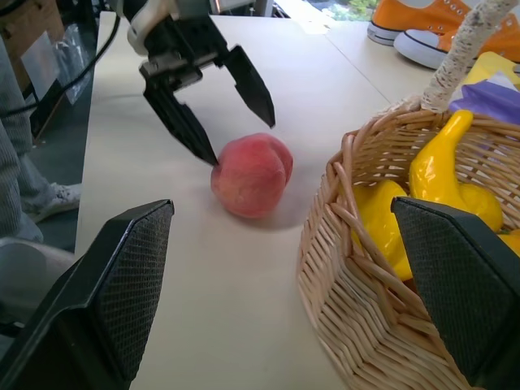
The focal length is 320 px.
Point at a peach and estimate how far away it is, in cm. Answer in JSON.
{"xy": [252, 174], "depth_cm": 24.1}
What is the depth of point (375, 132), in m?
0.215
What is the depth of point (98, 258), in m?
0.064
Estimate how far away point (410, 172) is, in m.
0.225
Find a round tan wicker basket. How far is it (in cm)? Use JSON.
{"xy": [374, 328], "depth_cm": 14.9}
